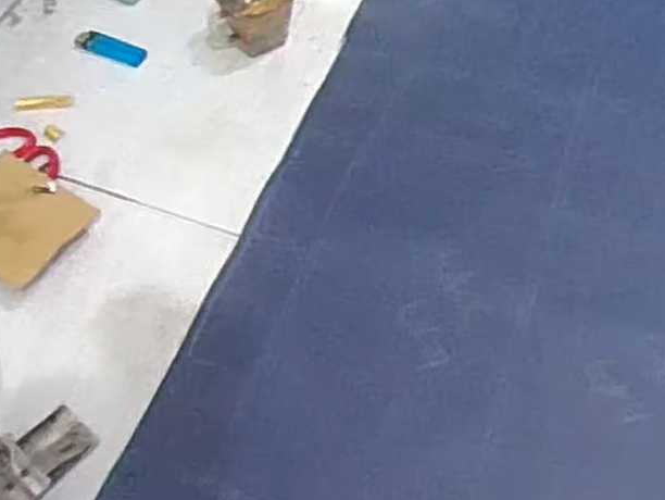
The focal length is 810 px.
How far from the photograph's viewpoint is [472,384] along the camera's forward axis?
616 mm

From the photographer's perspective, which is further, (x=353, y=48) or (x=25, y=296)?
(x=353, y=48)

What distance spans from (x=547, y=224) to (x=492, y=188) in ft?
0.18

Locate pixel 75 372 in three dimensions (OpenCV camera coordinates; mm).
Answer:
(-206, 96, 659)

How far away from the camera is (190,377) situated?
62.6cm

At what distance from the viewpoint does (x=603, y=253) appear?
664 mm

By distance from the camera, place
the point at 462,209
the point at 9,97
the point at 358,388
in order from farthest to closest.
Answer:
the point at 9,97
the point at 462,209
the point at 358,388

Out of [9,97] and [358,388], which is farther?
[9,97]

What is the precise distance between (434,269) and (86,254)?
11.80 inches

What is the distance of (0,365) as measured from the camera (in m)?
0.66

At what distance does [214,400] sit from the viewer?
61.5 centimetres

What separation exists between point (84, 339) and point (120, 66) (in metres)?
0.31

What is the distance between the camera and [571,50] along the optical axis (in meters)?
0.81

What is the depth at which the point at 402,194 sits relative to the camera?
69.2 centimetres

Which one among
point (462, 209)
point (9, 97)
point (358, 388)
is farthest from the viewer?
point (9, 97)

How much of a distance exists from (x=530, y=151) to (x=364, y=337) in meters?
0.23

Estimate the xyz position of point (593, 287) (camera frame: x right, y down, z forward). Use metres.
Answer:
(0.207, 0.028, 0.652)

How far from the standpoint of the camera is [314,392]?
612mm

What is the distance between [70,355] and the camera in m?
0.67

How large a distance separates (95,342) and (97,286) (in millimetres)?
49

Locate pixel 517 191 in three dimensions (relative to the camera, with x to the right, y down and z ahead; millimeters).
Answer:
(157, -51, 689)

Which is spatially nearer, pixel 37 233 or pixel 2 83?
pixel 37 233

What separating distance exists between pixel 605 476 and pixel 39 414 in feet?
1.37
